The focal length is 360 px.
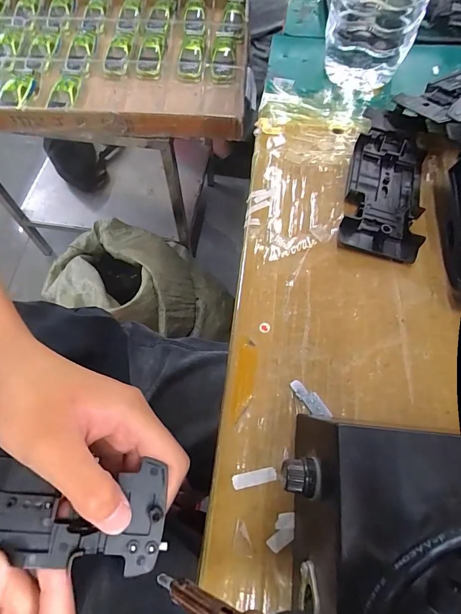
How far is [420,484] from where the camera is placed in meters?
0.121

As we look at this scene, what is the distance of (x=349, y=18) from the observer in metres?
0.270

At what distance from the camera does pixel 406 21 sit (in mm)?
247

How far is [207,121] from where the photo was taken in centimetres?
66.4

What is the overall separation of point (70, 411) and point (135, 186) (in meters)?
1.093

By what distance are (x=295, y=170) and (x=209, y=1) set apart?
85.4 centimetres

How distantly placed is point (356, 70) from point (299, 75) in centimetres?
4.6

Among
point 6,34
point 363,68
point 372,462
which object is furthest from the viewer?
point 6,34

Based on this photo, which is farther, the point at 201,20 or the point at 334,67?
the point at 201,20

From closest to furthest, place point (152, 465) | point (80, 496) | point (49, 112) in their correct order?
point (80, 496) < point (152, 465) < point (49, 112)

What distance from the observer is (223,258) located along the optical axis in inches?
42.22

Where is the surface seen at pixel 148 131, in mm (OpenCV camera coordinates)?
(-155, -333, 687)

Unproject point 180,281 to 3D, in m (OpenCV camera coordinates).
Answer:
(-0.111, -0.056, 0.813)

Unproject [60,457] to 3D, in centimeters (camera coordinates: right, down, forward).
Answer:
(-7.1, 6.3, 15.2)

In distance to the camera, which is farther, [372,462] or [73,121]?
[73,121]

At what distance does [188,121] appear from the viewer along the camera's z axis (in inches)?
26.14

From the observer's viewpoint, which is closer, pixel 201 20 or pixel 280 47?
pixel 280 47

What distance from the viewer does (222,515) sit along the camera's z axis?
0.544 ft

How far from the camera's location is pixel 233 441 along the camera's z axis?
0.586 ft

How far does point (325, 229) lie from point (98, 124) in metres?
0.619

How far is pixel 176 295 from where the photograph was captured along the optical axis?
0.792 m

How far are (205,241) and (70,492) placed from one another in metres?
1.020

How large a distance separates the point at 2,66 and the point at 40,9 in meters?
0.237
